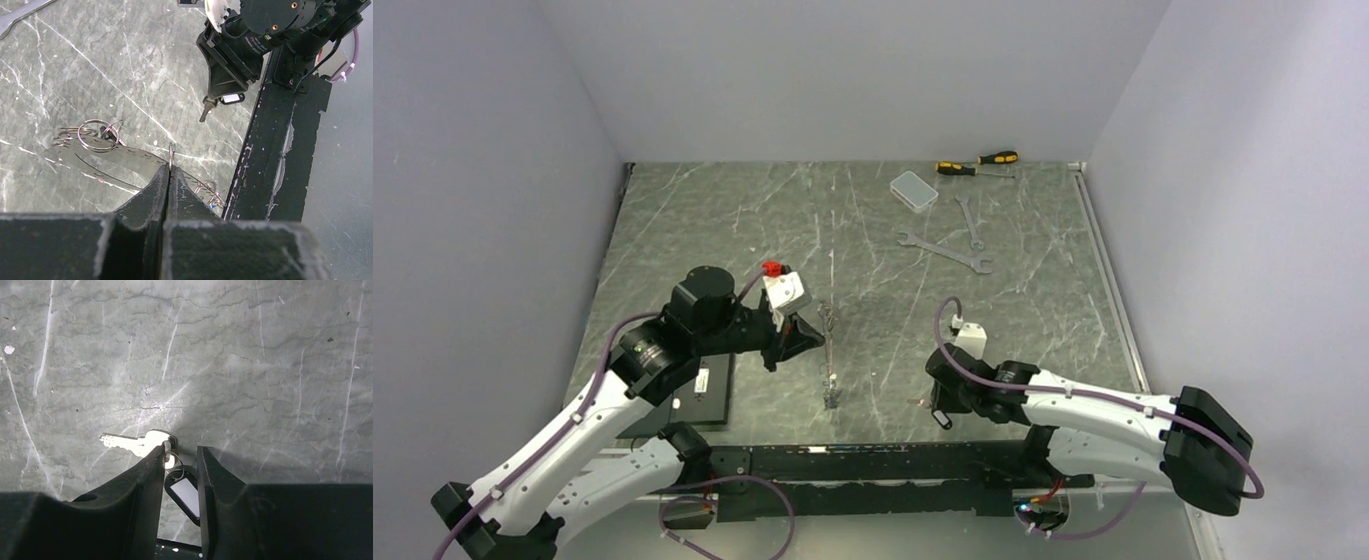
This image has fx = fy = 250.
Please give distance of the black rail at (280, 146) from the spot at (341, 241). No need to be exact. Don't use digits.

Seventeen centimetres

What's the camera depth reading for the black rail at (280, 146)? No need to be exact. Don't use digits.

Forty-two centimetres

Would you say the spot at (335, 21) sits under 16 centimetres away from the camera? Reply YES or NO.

NO

